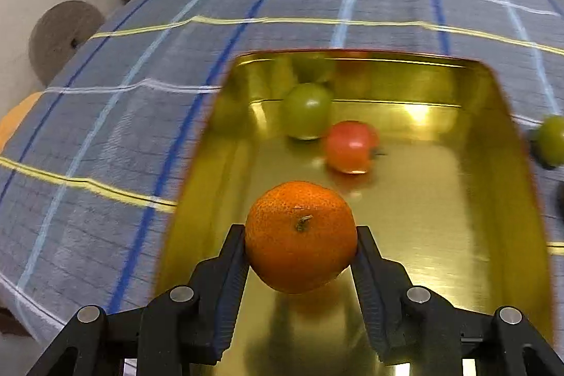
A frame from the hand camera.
Suppose someone insists the red fruit at (350, 147) is not closer to the camera than the small orange mandarin at (300, 236). Are they wrong or right?
A. right
B. wrong
A. right
A robot reported the red fruit at (350, 147) as the more distant object compared with the small orange mandarin at (300, 236). Was that report accurate?
A. yes
B. no
A. yes
